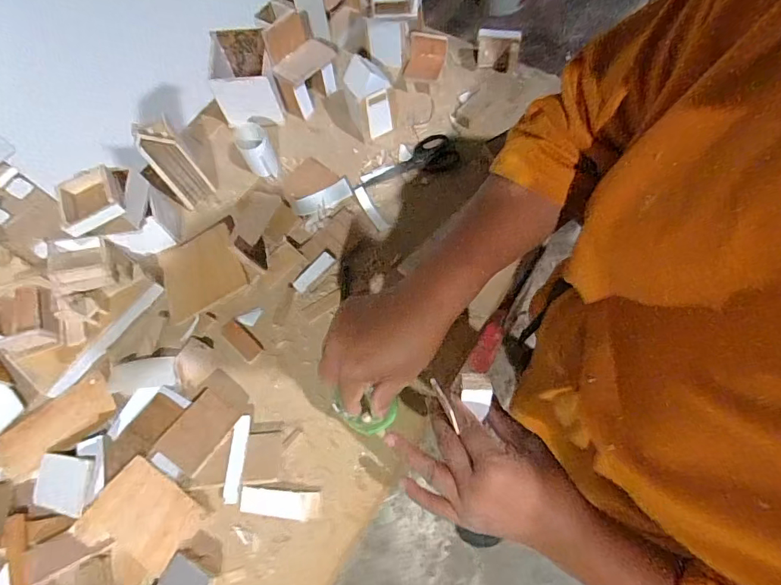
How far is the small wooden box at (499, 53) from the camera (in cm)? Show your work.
Edge pixels: (477, 49), (520, 49)
Real span parallel to the image plane ~ 6.1 cm
Apparent span = 520 - 477 = 43 px
Focal length ~ 450 px
Distance = focal length * real span / apparent span = 450 * 6.1 / 43 = 63.8 cm
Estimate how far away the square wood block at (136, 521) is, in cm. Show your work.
Edge pixels: (189, 496), (116, 582)
Real span parallel to the image plane ~ 10.9 cm
Apparent span = sqrt((189 - 116)**2 + (582 - 496)**2) = 113 px
Distance = focal length * real span / apparent span = 450 * 10.9 / 113 = 43.4 cm
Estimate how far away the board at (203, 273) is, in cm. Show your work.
Edge pixels: (167, 304), (244, 265)
Real span parallel to the image plane ~ 10.7 cm
Apparent span = sqrt((244 - 167)**2 + (304 - 265)**2) = 86 px
Distance = focal length * real span / apparent span = 450 * 10.7 / 86 = 56.0 cm
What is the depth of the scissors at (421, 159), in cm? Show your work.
Edge pixels: (361, 176), (459, 155)
Real span parallel to the image plane ~ 13.1 cm
Apparent span = sqrt((459 - 361)**2 + (176 - 155)**2) = 100 px
Distance = focal length * real span / apparent span = 450 * 13.1 / 100 = 59.0 cm
